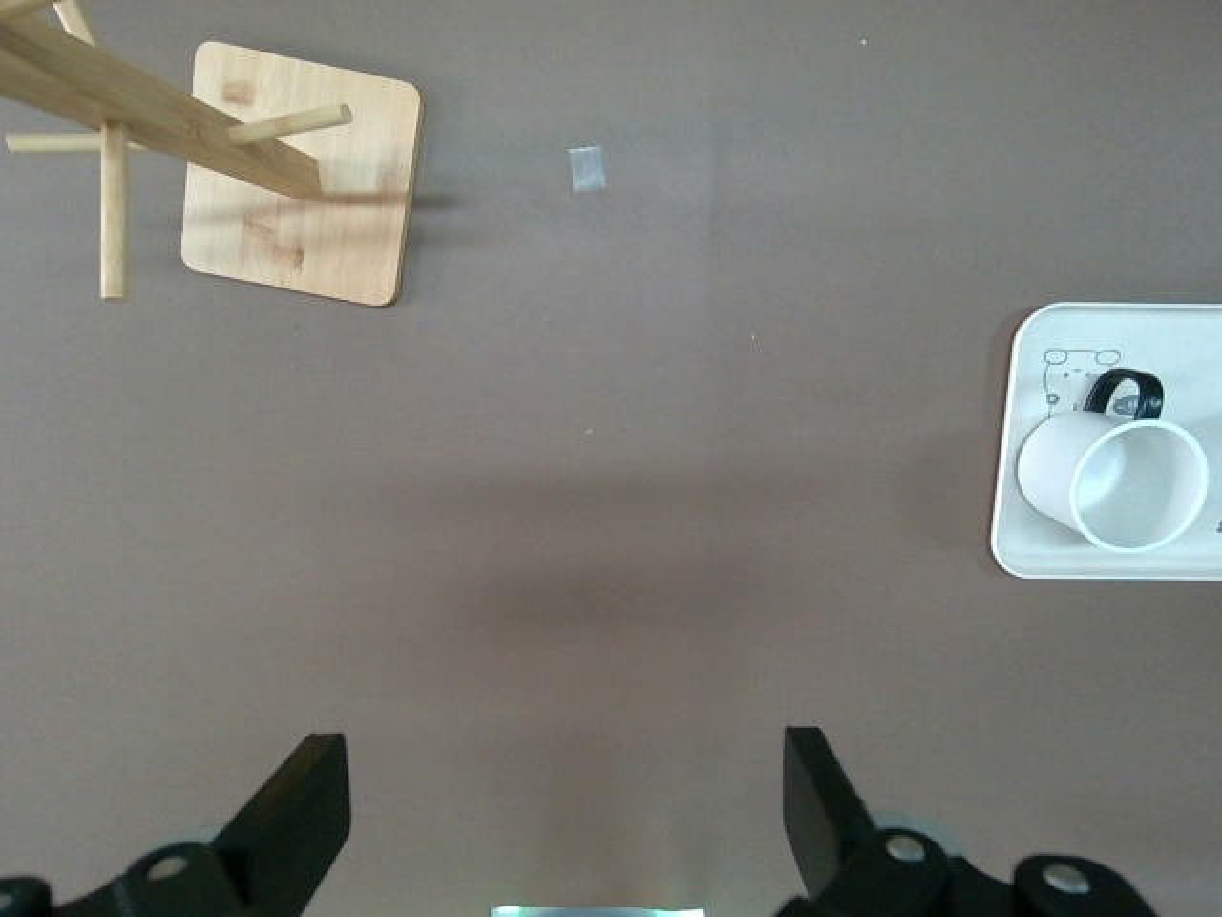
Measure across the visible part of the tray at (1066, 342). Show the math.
Actual size ~ 22.0 cm
Edge pixels: (1106, 577), (1110, 304)
Size in pixels = sqrt((1110 - 1106)**2 + (577 - 304)**2) = 273 px
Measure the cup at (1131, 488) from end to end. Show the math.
Actual size ~ 11.2 cm
Edge pixels: (1069, 412), (1173, 539)
Size in pixels = sqrt((1173 - 1069)**2 + (539 - 412)**2) = 164 px
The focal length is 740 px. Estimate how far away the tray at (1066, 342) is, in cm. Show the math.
Distance from the camera = focal length * actual size / size in pixels = 740 * 22.0 / 273 = 59.6 cm
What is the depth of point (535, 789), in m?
0.644
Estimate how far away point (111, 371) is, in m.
0.570
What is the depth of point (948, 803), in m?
0.646
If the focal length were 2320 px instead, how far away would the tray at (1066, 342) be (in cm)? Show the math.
Distance from the camera = focal length * actual size / size in pixels = 2320 * 22.0 / 273 = 187.0 cm
